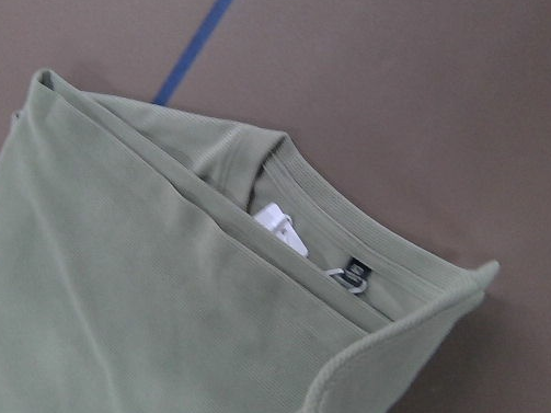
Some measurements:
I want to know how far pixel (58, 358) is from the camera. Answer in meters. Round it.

It's roughly 0.38 meters from the lens.

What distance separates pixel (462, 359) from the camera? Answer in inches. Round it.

It's 12 inches away.

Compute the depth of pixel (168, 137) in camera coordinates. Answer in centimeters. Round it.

It's roughly 35 centimeters from the lens.

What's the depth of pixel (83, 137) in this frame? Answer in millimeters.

Depth: 365 millimeters.

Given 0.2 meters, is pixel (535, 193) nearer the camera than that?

No.

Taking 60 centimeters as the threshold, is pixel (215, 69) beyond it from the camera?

No.

